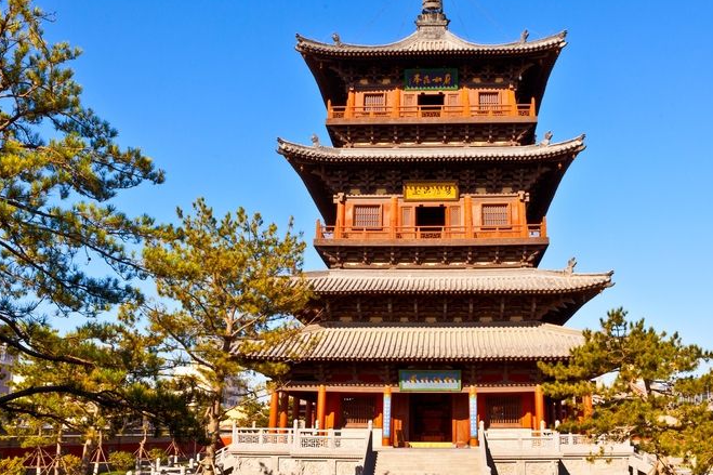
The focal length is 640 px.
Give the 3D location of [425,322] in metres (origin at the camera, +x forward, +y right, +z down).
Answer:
(29.50, 3.27, 3.97)

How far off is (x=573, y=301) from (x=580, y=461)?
827 centimetres

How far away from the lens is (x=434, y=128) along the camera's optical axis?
32965 millimetres

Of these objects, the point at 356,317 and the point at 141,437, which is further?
the point at 141,437

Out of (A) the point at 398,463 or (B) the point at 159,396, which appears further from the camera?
(A) the point at 398,463

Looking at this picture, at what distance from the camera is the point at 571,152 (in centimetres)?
2999

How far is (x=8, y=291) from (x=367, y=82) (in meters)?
26.1

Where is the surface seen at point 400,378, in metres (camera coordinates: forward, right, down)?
(27.38, 1.96, 6.04)

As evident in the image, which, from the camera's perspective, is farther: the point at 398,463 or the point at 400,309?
the point at 400,309

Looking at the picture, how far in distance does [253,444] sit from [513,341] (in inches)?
453

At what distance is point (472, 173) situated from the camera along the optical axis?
105ft

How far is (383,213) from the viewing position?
3232 centimetres

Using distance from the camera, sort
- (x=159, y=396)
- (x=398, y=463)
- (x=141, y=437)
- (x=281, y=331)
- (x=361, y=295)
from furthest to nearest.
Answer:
1. (x=141, y=437)
2. (x=361, y=295)
3. (x=398, y=463)
4. (x=281, y=331)
5. (x=159, y=396)

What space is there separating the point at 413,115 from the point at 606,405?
20315 millimetres

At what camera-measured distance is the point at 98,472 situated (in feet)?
132

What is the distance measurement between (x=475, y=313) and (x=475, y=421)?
5007 millimetres

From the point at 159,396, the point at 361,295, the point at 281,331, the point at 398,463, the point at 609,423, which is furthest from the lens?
the point at 361,295

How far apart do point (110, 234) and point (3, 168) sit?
1990 mm

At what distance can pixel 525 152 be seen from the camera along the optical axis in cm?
3062

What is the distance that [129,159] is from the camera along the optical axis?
1205 centimetres

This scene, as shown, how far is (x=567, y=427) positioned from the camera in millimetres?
17409

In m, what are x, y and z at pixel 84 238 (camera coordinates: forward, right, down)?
(11.29, -4.55, 0.01)

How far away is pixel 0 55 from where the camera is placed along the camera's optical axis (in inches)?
439
